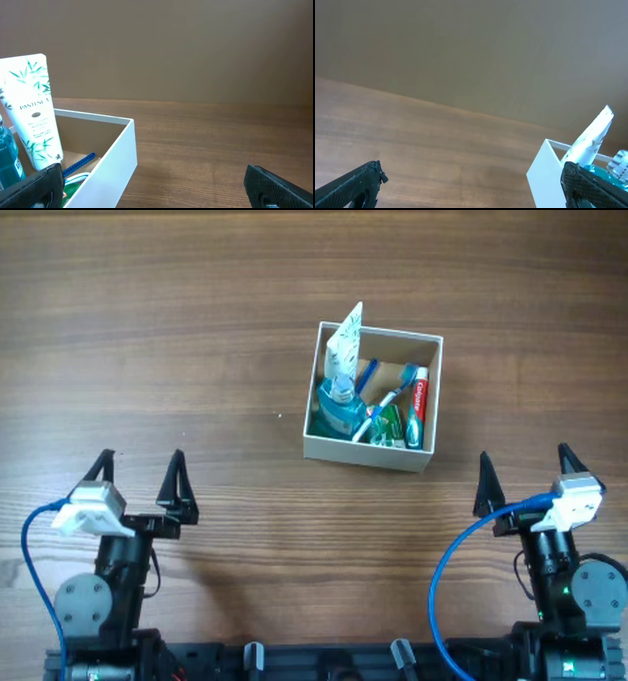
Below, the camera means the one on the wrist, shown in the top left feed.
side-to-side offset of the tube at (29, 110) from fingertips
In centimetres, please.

Left by 19.1cm

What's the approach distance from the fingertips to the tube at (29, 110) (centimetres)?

Approx. 17.4cm

